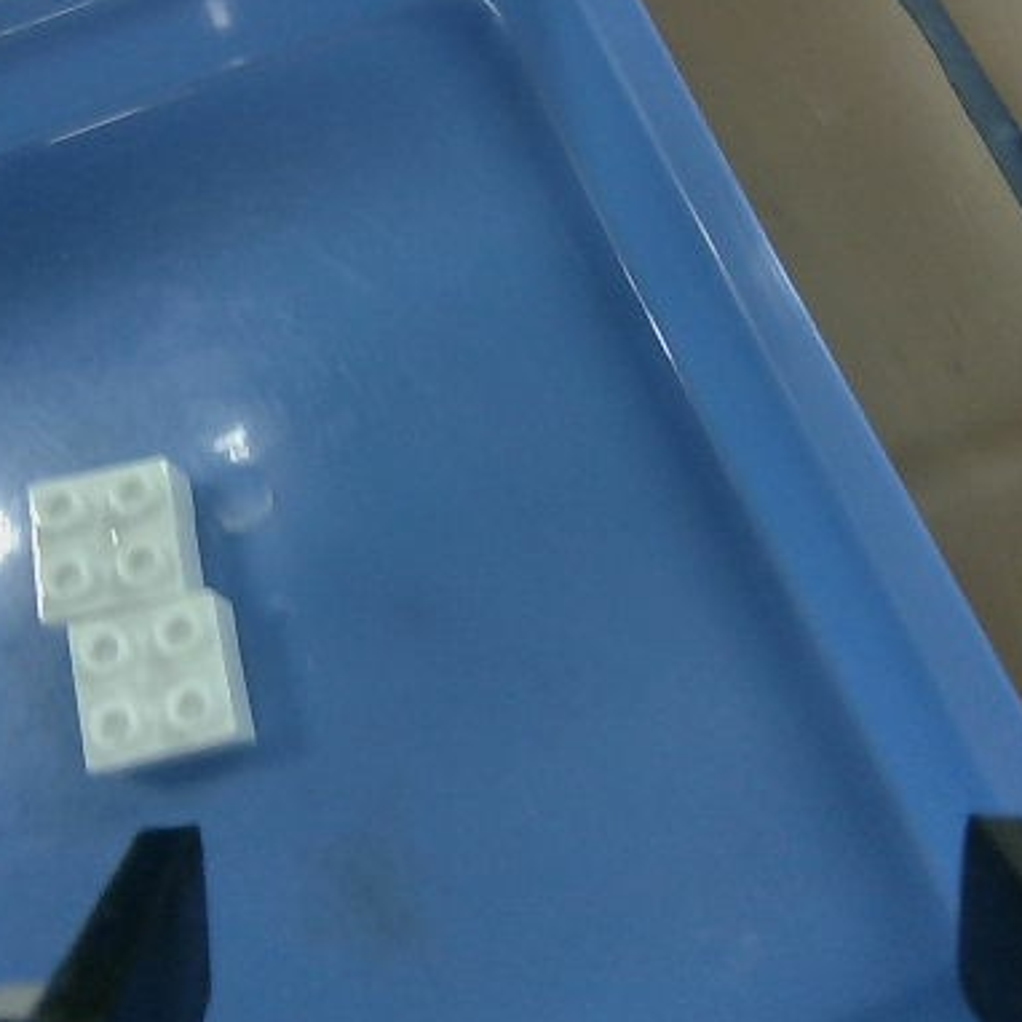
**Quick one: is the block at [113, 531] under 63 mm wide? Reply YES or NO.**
YES.

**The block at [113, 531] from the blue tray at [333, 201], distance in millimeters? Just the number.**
101

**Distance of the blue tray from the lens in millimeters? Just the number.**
317

